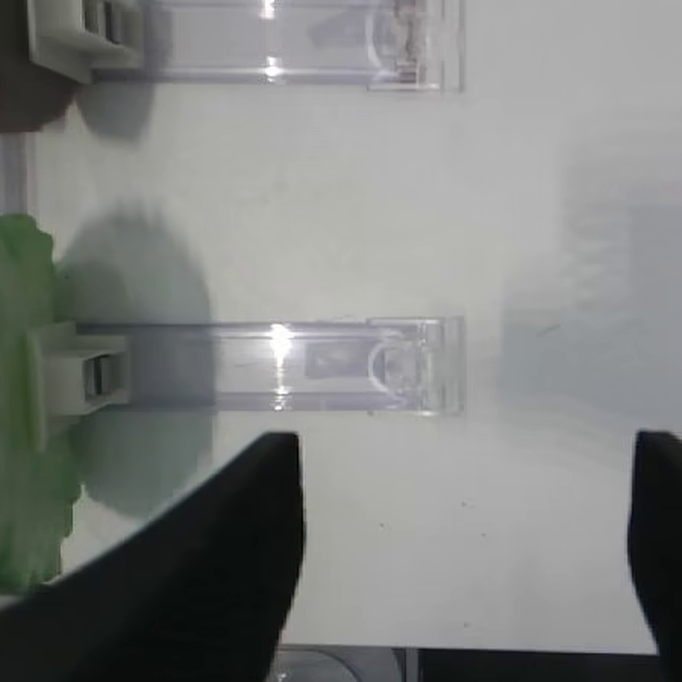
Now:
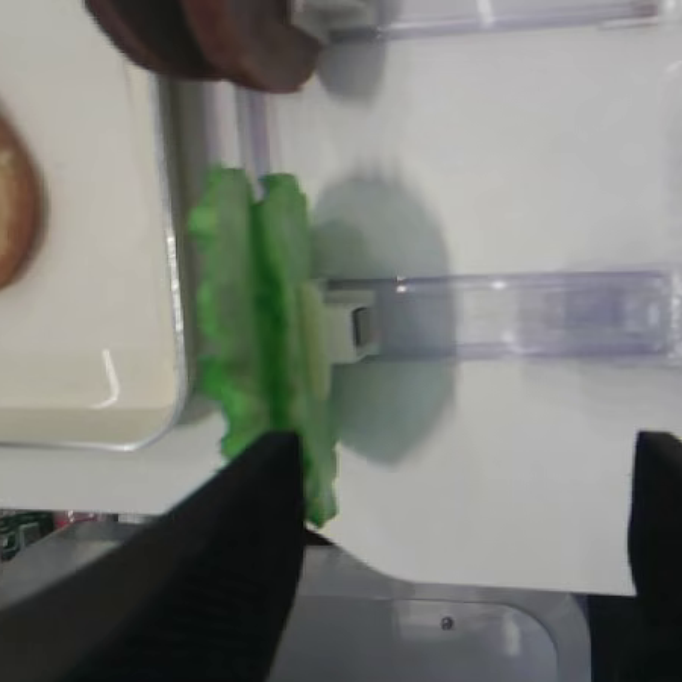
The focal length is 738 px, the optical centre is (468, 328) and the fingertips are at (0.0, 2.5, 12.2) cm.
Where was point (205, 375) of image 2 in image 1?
out of view
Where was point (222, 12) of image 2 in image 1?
out of view
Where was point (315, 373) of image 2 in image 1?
[35, 426]
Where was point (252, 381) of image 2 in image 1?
out of view
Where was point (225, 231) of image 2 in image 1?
out of view
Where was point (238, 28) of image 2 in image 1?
out of view
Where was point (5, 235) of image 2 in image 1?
out of view
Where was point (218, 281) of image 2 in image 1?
out of view
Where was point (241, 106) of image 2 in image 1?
out of view
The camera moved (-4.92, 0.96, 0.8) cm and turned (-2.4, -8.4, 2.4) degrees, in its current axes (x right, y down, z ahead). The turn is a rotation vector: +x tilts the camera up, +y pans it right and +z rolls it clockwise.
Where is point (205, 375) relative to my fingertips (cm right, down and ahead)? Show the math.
In image 1: out of view, so can't triangulate
Depth by eye: about 17.6 cm
Right of the camera = (x - centre x) * depth / focal length = (205 - 468) * 17.6 / 738 = -6.3 cm
Down from the camera = (y - centre y) * depth / focal length = (375 - 328) * 17.6 / 738 = 1.1 cm
From the fingertips = (right, down, depth) - fingertips = (-6.3, 1.1, 17.6) - (0.0, 2.5, 12.2) = (-6.3, -1.4, 5.4) cm
Is that point where the fingertips would close? no
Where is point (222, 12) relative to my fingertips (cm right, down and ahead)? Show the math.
In image 1: out of view, so can't triangulate
Depth by eye: about 20.4 cm
Right of the camera: about -6.7 cm
Down from the camera: about -8.6 cm
From the fingertips = (right, down, depth) - fingertips = (-6.7, -8.6, 20.4) - (0.0, 2.5, 12.2) = (-6.7, -11.1, 8.2) cm
Is that point where the fingertips would close? no
